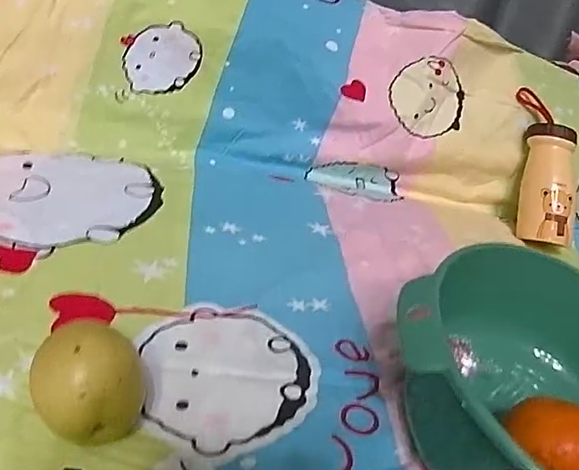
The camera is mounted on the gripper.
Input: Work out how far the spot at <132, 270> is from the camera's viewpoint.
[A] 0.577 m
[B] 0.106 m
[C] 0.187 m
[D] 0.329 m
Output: D
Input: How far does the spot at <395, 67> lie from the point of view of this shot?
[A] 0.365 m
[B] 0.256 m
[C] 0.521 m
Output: C
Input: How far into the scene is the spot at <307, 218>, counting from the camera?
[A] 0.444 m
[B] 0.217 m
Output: A
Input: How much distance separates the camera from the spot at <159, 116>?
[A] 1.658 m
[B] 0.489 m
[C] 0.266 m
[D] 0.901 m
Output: B
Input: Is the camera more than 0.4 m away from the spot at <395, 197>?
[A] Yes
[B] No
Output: A
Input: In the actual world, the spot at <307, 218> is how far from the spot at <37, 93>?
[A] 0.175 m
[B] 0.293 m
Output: B
